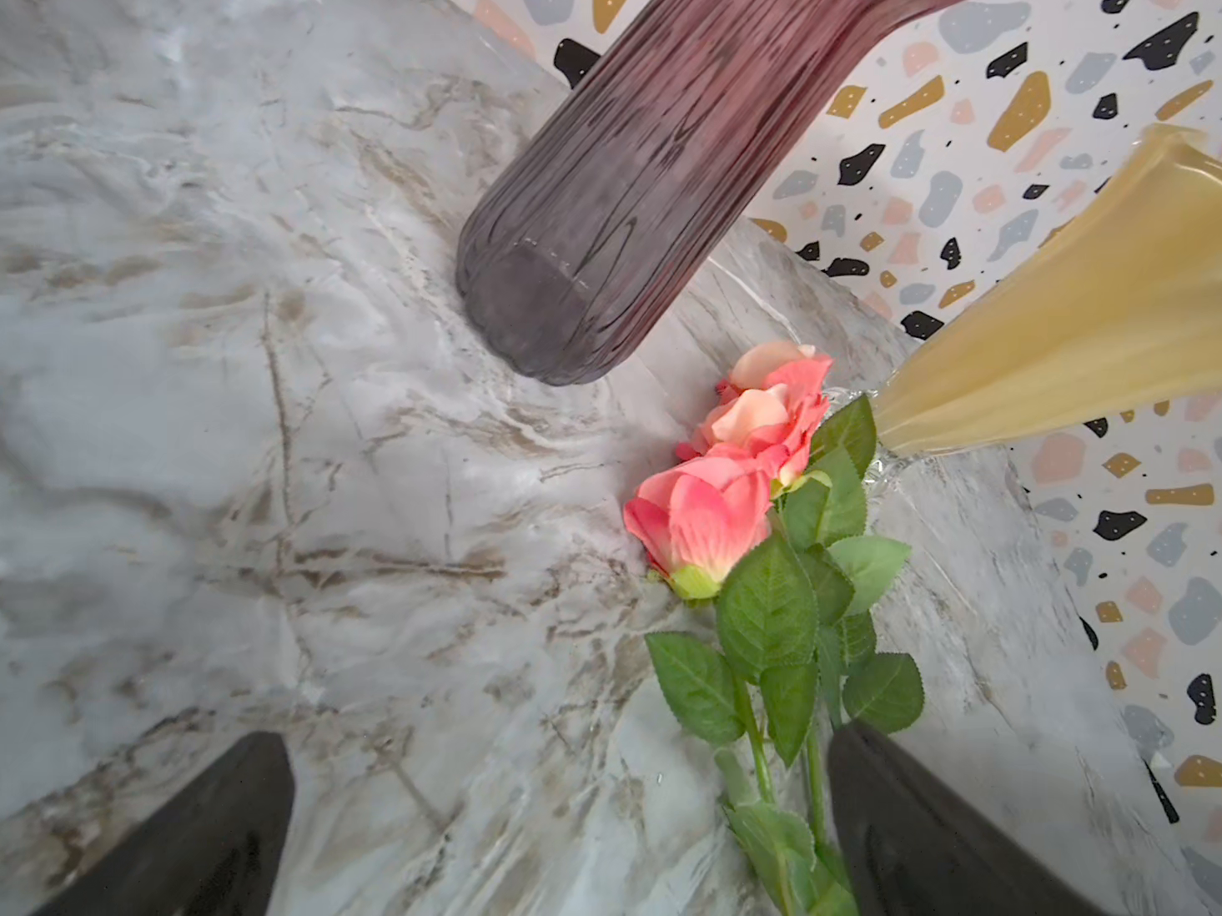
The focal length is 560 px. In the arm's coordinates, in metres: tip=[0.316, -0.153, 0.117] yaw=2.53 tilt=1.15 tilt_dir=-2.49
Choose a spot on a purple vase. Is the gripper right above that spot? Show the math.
Purple vase: at (597, 222)
Where the gripper would land: (361, 789)
Offset right in the image: about 0.034 m
Offset up in the image: about 0.180 m
Image right, in the arm's axes = (cos(yaw), sin(yaw)) = (cos(2.53), sin(2.53)) = (-0.819, 0.574)
Image up, in the arm's axes = (-sin(yaw), cos(yaw)) = (-0.574, -0.819)
Move = offset right * image right + offset up * image up = 0.034 * (-0.819, 0.574) + 0.180 * (-0.574, -0.819) = (-0.131, -0.128) m
Goal = tip + move = (0.316, -0.153) + (-0.131, -0.128) = (0.185, -0.281) m
Distance to move = sqrt((-0.131)^2 + (-0.128)^2) = 0.183 m
Lined up (within 0.02 m)? 0.183 >= 0.02, so no
